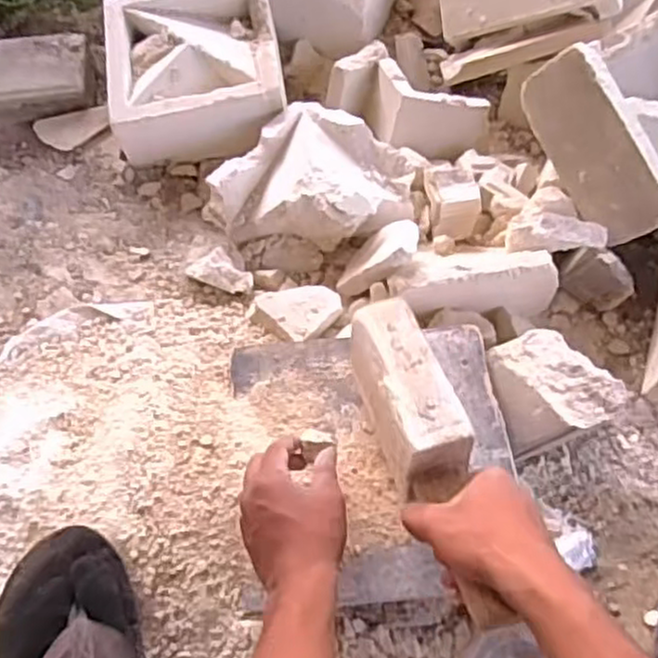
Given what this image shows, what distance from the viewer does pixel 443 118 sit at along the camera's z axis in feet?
2.860

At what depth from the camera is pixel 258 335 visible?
0.754 meters

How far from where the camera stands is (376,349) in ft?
1.927

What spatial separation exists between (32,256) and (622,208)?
0.645m

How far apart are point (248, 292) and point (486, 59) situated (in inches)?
16.59

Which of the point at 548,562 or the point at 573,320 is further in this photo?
the point at 573,320

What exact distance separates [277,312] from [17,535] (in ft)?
1.038

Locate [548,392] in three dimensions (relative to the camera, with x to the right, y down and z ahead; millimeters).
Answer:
(201, 58, 690)

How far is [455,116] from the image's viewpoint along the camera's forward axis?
871 millimetres

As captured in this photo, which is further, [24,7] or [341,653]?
[24,7]

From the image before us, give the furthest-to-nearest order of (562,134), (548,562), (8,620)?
(562,134) → (8,620) → (548,562)

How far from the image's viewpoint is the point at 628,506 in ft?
2.387

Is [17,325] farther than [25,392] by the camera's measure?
Yes

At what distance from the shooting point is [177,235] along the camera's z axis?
85.5 centimetres

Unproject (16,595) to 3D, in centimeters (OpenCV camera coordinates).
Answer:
(-24.3, 20.7, 56.9)

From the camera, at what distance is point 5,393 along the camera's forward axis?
71.0 cm

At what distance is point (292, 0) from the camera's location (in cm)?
92.8

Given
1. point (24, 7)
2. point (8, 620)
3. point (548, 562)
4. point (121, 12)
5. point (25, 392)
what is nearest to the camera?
point (548, 562)

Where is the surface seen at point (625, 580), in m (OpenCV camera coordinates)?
(0.269, 0.228, 0.691)

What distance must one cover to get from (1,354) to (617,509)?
634 millimetres

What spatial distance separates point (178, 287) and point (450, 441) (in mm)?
393

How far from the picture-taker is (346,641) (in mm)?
621

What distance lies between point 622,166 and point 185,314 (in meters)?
0.467
